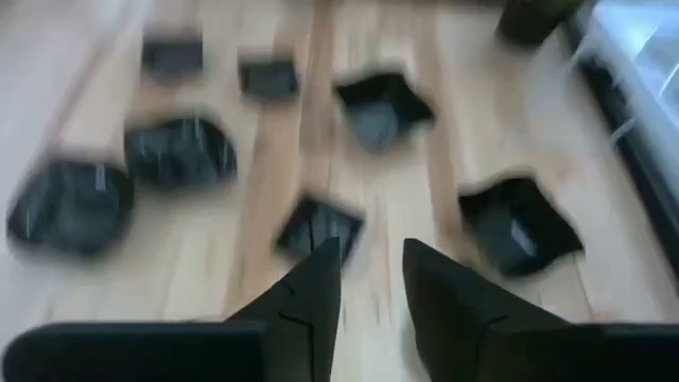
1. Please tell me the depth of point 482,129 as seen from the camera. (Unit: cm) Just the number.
38.2
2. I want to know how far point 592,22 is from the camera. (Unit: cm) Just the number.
25.3
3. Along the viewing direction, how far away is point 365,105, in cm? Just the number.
36.1
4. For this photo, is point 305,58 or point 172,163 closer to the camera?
point 172,163
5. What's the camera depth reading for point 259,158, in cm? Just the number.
33.1
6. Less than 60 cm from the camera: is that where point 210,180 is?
yes
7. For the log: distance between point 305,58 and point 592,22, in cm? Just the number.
27.7
